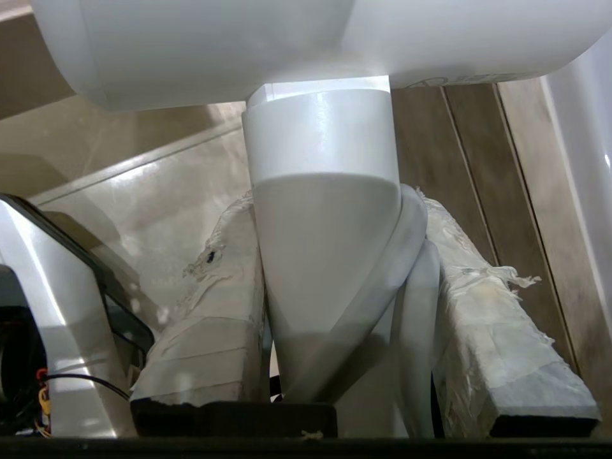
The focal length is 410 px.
depth reading for the point at (196, 229) - 785 millimetres
the point at (192, 116) observed depth - 769 millimetres
the point at (115, 319) depth estimate - 601 millimetres
